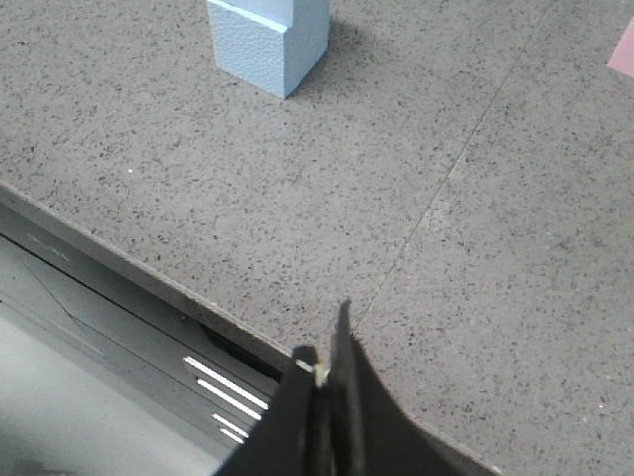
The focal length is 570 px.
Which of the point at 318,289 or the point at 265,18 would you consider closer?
the point at 318,289

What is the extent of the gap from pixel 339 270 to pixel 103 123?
192 mm

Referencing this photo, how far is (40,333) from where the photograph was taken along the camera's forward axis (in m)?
1.272

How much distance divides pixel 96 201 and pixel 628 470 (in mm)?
335

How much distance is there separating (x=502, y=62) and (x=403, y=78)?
0.080m

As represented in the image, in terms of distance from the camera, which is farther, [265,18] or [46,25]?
[46,25]

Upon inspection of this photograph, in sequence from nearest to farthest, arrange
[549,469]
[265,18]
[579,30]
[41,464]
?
1. [549,469]
2. [265,18]
3. [579,30]
4. [41,464]

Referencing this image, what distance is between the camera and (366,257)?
34.9cm

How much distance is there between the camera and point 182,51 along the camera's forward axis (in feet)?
1.405

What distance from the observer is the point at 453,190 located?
1.235ft

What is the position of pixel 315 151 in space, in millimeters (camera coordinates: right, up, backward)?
(-1, 59, -388)

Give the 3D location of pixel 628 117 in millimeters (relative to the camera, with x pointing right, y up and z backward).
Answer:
(225, 87, -416)

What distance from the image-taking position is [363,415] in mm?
85

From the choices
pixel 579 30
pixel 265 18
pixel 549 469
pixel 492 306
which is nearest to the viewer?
pixel 549 469

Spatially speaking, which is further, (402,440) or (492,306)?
(492,306)

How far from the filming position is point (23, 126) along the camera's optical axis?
387mm

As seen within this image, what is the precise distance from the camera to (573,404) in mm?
311

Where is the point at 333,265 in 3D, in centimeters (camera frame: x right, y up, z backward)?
(1.0, -1.7, -34.6)

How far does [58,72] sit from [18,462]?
0.997 meters

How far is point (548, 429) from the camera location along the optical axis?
304 mm

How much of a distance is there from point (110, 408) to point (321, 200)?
100.6 centimetres

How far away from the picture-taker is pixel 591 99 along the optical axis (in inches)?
16.65

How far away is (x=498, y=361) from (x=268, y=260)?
0.143 meters
